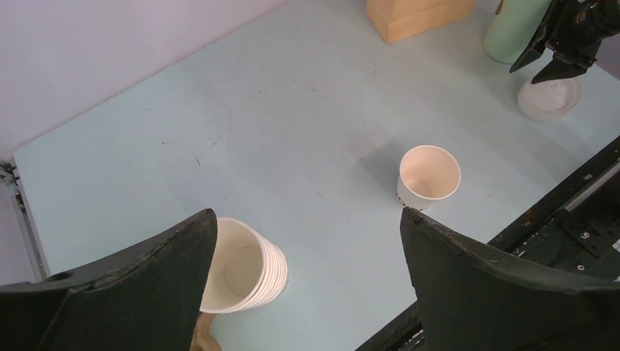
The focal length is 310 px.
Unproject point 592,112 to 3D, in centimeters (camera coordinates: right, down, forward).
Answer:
(54.4, -12.5, 60.2)

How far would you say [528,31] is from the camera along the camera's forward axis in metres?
0.59

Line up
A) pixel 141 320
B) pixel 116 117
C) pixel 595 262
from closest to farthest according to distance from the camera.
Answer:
pixel 141 320, pixel 595 262, pixel 116 117

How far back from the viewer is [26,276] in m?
0.56

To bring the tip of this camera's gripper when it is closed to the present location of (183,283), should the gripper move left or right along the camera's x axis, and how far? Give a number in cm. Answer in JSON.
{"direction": "left", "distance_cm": 4.3}

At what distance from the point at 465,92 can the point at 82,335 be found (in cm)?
71.2

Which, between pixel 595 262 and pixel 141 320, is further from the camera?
pixel 595 262

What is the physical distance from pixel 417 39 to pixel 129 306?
0.77 m

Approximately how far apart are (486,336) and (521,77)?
2.404 ft

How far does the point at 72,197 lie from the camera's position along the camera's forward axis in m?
0.61

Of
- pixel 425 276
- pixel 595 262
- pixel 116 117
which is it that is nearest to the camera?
pixel 425 276

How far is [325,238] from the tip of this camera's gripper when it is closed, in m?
0.41

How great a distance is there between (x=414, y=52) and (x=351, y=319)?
562 millimetres

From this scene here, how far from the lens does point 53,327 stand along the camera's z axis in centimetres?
5.5

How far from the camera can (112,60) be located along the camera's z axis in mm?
644

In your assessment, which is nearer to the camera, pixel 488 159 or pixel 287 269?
pixel 287 269

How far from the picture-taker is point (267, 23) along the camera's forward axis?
2.481 feet

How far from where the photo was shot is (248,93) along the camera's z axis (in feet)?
2.22

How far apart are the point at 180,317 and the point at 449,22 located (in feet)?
2.67

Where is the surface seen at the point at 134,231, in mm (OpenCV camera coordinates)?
(-325, 100, 573)

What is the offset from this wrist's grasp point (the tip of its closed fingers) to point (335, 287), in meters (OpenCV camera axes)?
(0.040, 0.163, 0.363)

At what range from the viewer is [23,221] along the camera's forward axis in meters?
0.62

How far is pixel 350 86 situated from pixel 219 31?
1.132 feet

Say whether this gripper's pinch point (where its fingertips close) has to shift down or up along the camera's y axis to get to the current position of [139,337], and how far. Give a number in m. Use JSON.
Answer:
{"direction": "down", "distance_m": 0.025}

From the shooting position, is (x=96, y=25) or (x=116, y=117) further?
(x=116, y=117)

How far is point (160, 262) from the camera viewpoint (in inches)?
3.68

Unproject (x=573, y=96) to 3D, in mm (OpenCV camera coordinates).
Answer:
(478, -147, 567)
